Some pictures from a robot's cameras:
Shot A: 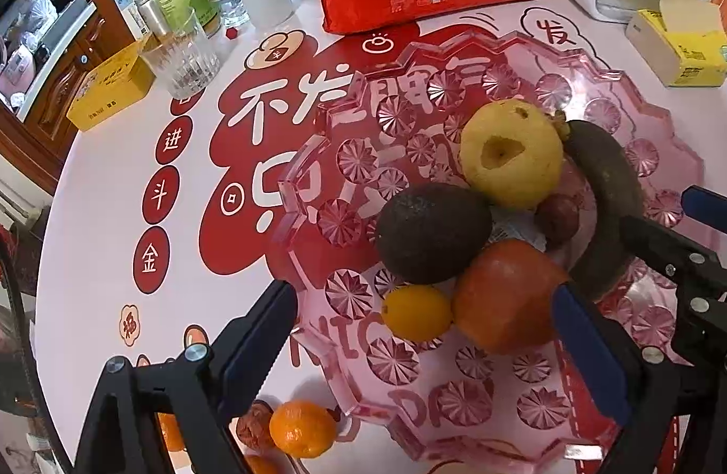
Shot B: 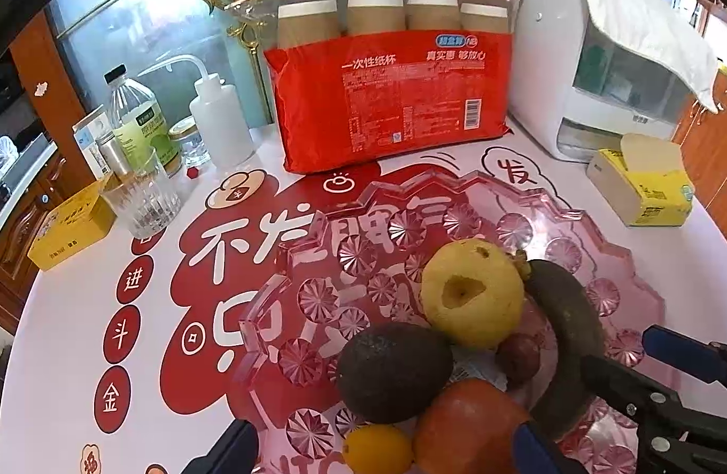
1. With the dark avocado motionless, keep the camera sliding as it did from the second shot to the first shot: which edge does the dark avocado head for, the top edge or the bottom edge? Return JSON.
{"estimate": "the top edge"}
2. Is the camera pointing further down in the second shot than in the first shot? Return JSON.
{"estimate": "no"}
